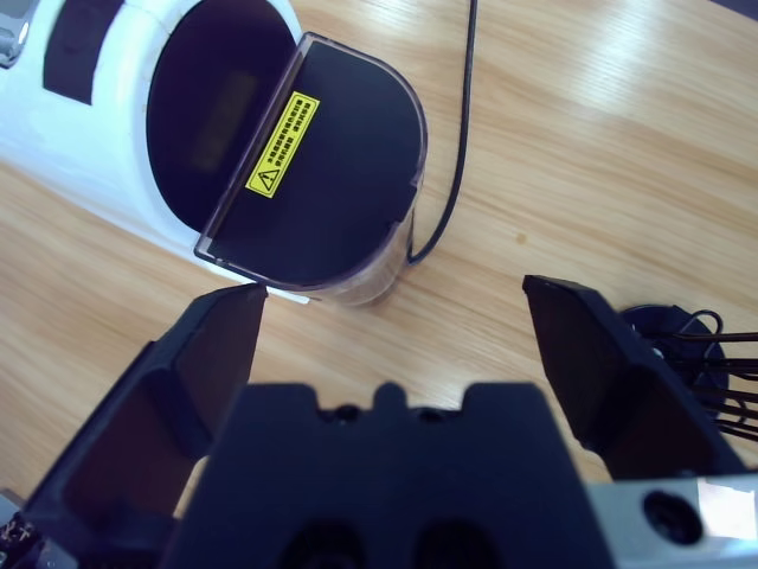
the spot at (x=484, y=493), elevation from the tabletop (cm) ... 25
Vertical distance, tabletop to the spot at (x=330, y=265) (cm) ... 17
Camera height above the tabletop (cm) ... 30
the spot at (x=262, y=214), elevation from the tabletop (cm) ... 17
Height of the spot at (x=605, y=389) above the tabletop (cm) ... 22
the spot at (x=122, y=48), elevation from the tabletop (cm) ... 22
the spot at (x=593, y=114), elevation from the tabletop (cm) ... 0
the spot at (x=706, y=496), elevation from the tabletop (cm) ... 25
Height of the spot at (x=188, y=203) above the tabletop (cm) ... 18
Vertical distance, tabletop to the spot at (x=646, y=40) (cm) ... 0
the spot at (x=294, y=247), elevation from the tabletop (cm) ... 17
